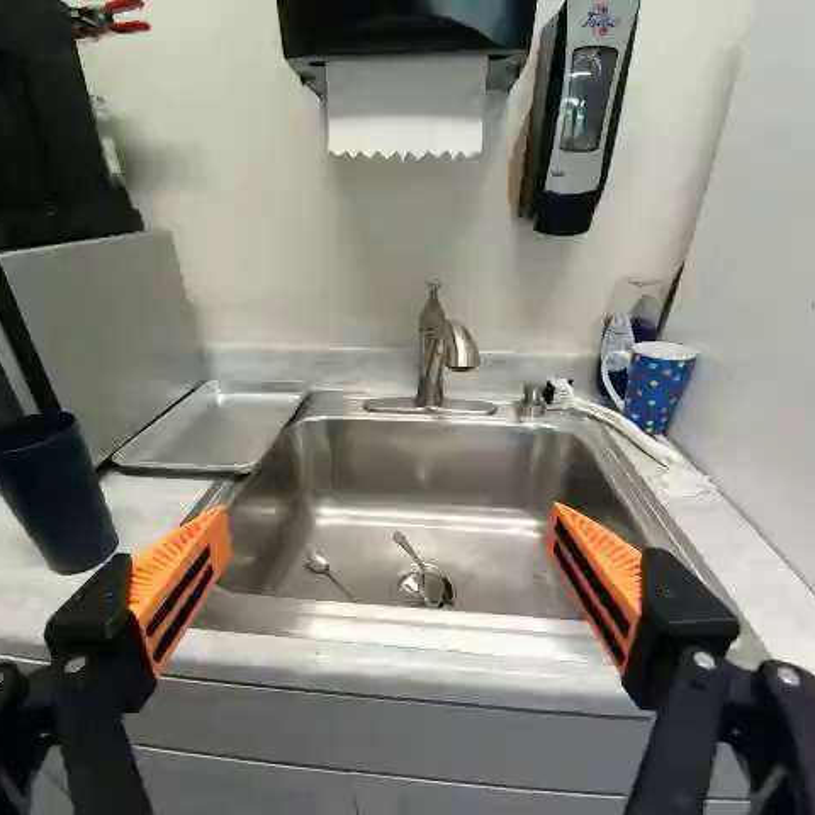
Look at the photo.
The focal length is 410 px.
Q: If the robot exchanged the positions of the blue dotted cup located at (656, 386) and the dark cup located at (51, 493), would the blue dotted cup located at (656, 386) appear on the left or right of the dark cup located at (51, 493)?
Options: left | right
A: left
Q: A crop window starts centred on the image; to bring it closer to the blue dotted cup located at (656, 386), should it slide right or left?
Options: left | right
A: right
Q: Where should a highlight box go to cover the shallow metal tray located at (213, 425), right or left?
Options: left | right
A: left
